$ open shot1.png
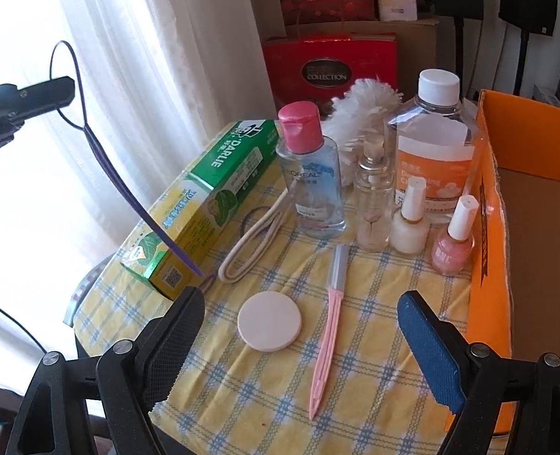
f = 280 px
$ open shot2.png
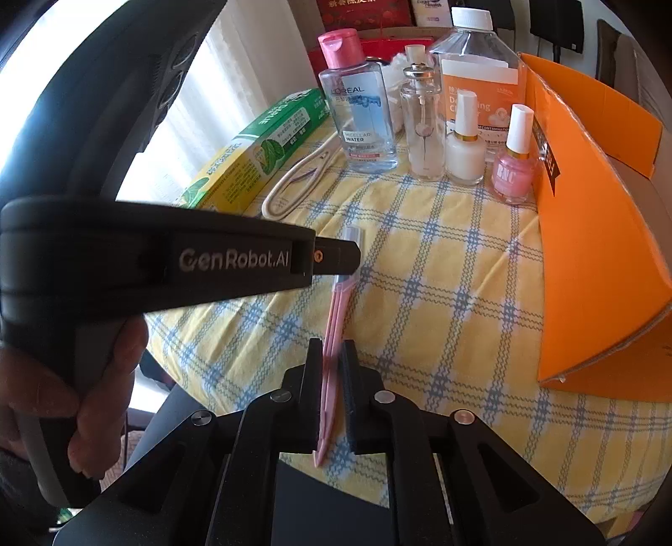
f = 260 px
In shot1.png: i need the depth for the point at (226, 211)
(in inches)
11.3 in
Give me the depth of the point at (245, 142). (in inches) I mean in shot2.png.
8.5 in
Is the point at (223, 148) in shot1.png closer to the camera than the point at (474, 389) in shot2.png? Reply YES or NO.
NO
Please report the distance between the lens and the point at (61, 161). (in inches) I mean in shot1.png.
14.7 in
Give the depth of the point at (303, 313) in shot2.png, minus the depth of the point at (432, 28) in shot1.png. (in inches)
-11.6 in
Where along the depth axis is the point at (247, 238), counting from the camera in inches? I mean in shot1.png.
9.7 in
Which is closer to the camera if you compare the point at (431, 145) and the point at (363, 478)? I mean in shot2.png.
the point at (363, 478)
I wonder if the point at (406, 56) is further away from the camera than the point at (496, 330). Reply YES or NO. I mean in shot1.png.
YES
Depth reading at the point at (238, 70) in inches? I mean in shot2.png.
11.5 in
